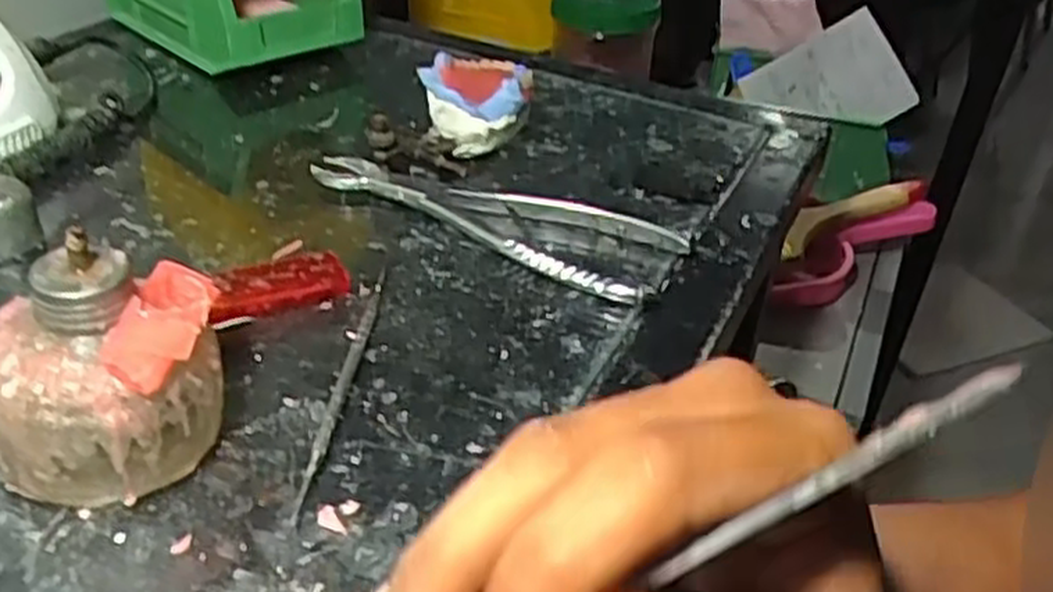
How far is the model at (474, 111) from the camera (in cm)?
53.5
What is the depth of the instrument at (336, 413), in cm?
36.3
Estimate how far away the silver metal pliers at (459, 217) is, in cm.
47.4
